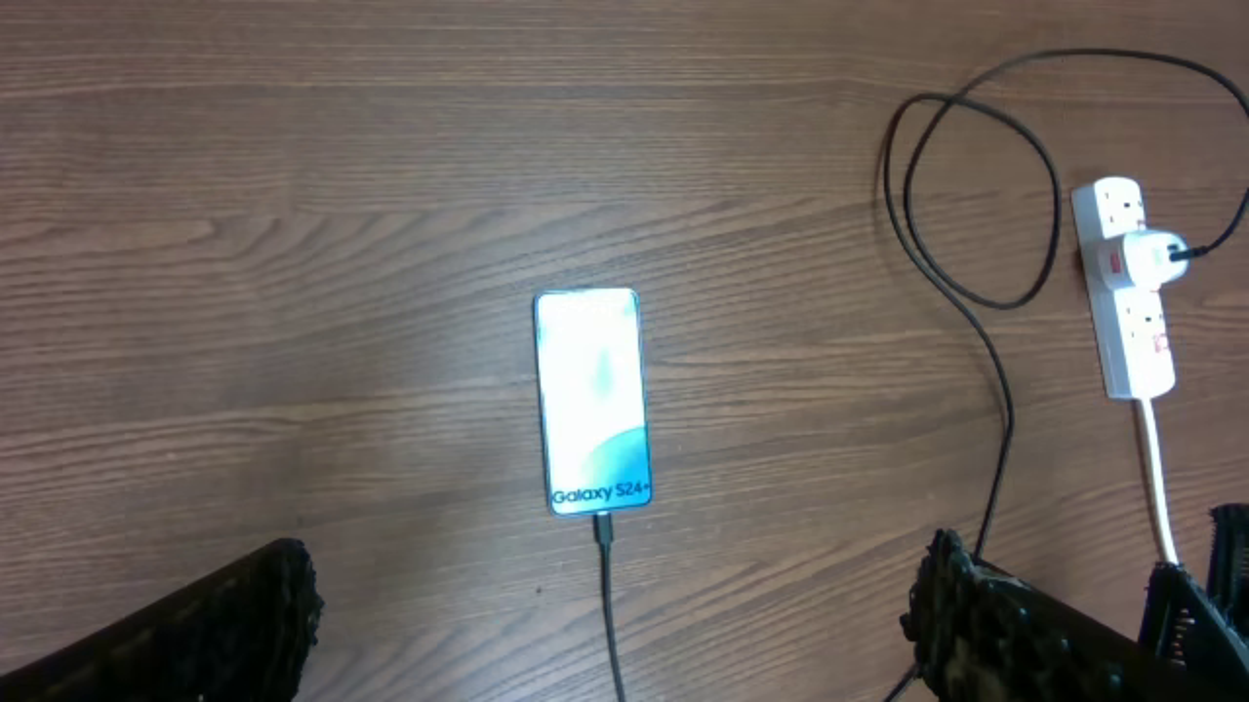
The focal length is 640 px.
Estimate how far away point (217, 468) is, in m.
0.392
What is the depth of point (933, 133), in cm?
56.6
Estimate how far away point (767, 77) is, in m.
0.523
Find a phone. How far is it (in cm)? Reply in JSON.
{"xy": [588, 320], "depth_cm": 45.6}
